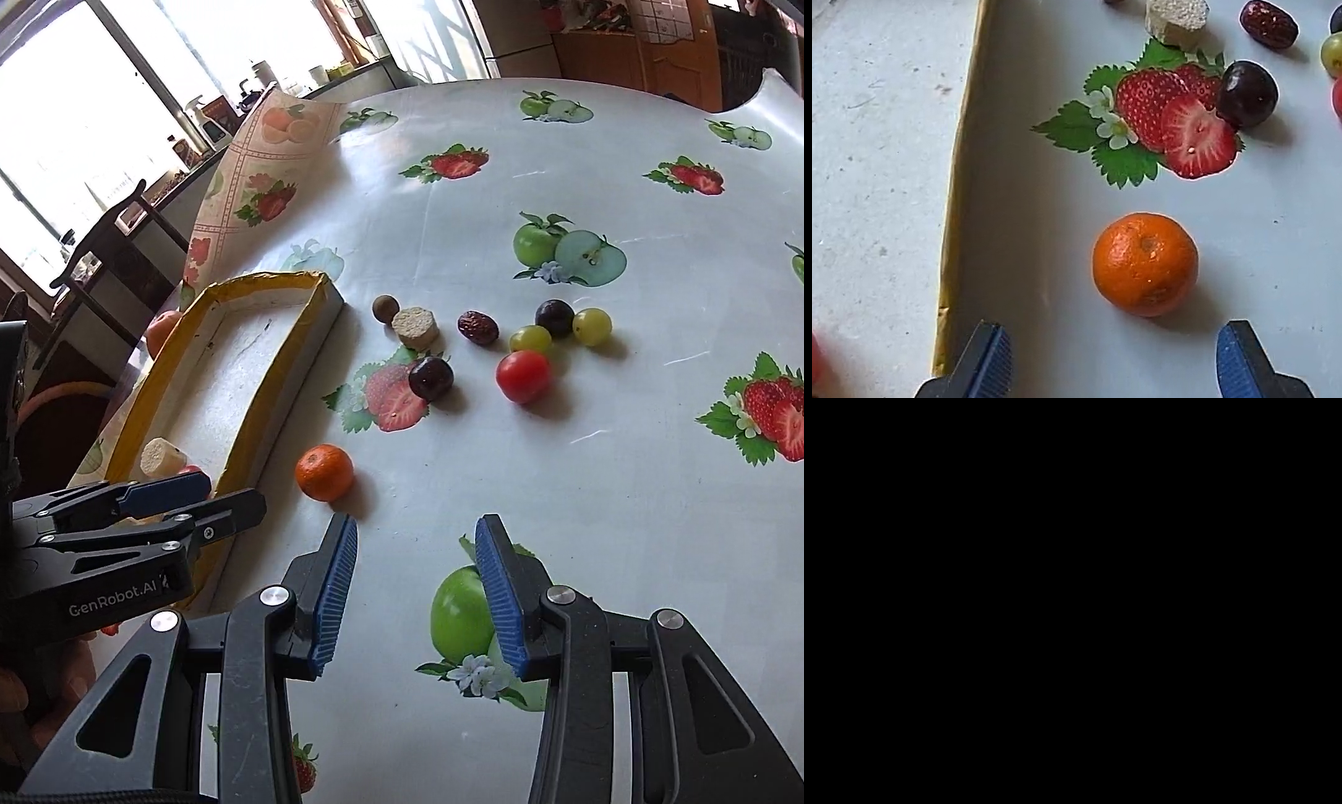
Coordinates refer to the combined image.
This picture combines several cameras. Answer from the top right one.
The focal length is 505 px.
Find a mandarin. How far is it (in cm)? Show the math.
Location: (1145, 265)
Opposite edges: (1098, 235), (1190, 290)
Size in pixels = √((1190 - 1098)² + (290 - 235)²) = 107 px
Real size ≈ 3.6 cm
Depth = focal length × real size / size in pixels = 505 × 3.6 / 107 = 17.0 cm
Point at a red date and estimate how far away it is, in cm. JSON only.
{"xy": [1268, 23], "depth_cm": 22.3}
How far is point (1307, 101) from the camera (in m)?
0.23
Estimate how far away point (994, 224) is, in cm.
19.0
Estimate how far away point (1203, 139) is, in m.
0.21
